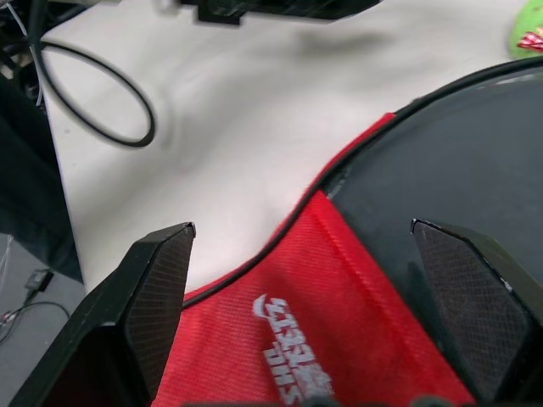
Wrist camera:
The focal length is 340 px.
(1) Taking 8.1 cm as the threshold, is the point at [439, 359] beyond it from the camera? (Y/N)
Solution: Y
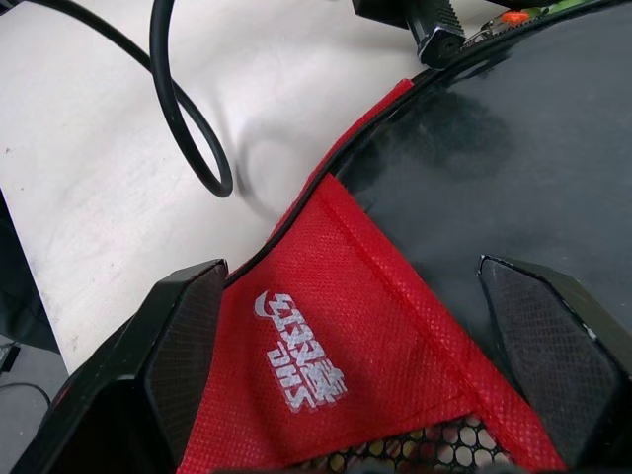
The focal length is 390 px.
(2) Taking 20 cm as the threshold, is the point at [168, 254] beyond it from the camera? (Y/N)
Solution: N
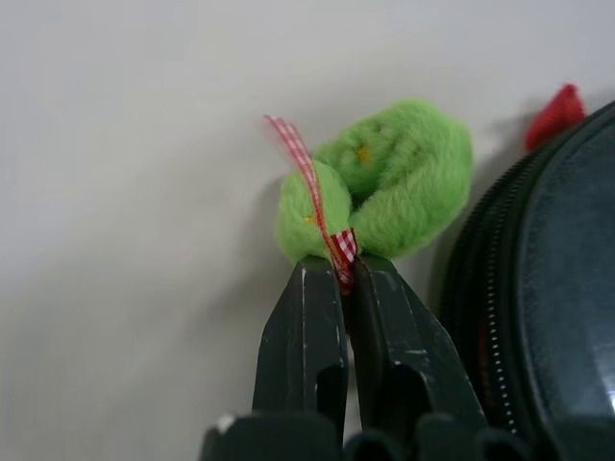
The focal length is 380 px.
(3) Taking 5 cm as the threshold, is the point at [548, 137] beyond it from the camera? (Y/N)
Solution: Y
